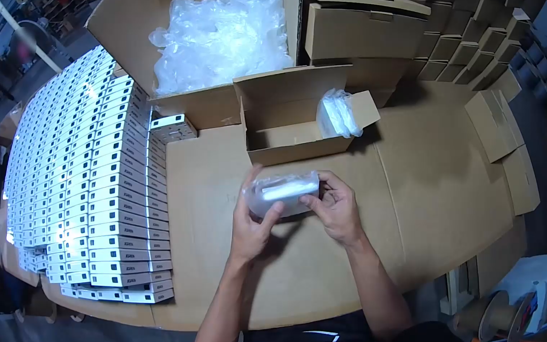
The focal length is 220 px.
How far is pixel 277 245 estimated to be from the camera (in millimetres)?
440

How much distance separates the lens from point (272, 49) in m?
0.406

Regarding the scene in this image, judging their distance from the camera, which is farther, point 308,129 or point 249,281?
point 308,129

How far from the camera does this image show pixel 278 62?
1.266 feet

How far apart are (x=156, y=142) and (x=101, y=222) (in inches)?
9.36

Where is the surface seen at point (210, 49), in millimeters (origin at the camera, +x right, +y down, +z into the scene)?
(-117, -229, 361)

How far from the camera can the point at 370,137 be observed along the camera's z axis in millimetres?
501

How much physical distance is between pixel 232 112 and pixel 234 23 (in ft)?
0.667

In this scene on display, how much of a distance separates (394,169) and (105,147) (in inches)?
24.74

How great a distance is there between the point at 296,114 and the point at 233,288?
1.225 ft

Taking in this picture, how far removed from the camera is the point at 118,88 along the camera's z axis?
1.241ft

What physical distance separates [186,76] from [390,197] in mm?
508

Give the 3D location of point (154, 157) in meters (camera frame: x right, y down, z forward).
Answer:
(-0.269, -0.031, 0.455)

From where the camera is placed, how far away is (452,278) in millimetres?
922

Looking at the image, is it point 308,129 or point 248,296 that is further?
point 308,129

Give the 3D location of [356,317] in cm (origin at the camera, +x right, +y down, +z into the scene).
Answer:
(19.1, 33.5, 40.2)

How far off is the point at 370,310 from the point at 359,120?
370 millimetres

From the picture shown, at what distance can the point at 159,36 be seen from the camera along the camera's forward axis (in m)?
0.365

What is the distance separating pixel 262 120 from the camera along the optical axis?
0.483 metres

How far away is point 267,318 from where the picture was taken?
38.4 cm

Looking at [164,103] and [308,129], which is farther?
[308,129]
